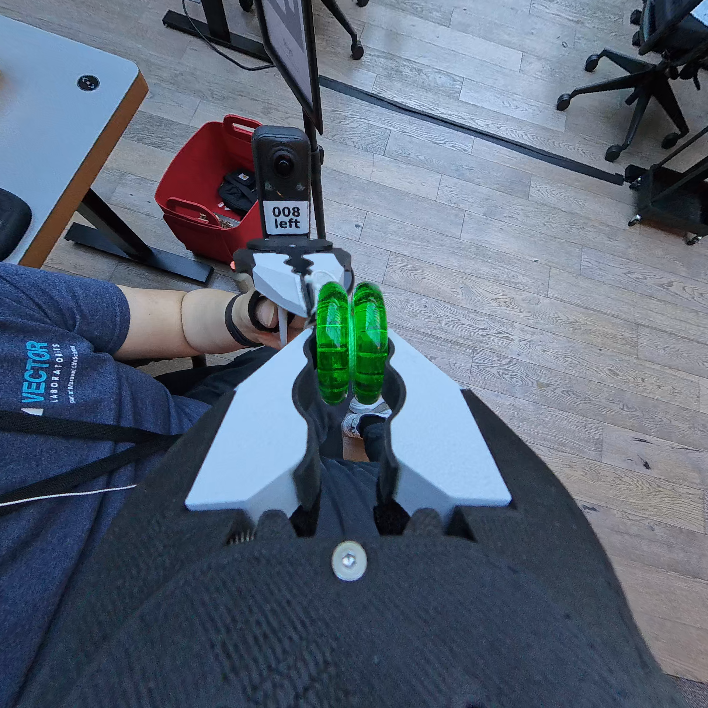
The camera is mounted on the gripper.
What is the depth value of the spot at 511,116?
A. 42 centimeters
B. 82 centimeters
C. 159 centimeters
D. 308 centimeters
C.

Compute the depth of the spot at 148,228 in camera coordinates.
A. 124 centimeters
B. 194 centimeters
C. 79 centimeters
D. 304 centimeters
A.

How far is the spot at 492,347 away from the spot at 614,9?
A. 247 centimeters
B. 881 centimeters
C. 466 centimeters
D. 131 centimeters
A.

Say which is nearer to the lens: the spot at 492,347 or the spot at 155,500.
A. the spot at 155,500
B. the spot at 492,347
A.

How far into the scene is the spot at 511,307, counting from the camera?
A. 220 centimeters
B. 364 centimeters
C. 133 centimeters
D. 602 centimeters
C.

